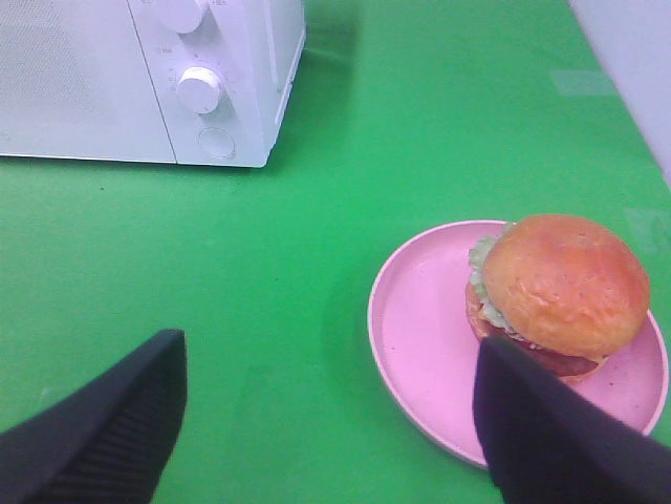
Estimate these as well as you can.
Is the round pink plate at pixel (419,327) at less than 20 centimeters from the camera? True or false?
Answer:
false
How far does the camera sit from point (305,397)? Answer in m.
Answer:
0.376 meters
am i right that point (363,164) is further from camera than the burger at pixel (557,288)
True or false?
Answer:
true
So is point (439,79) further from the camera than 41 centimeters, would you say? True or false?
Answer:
true
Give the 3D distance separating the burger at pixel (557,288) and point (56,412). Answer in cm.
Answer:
26.2 centimeters
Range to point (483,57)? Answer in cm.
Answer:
68.0 centimeters
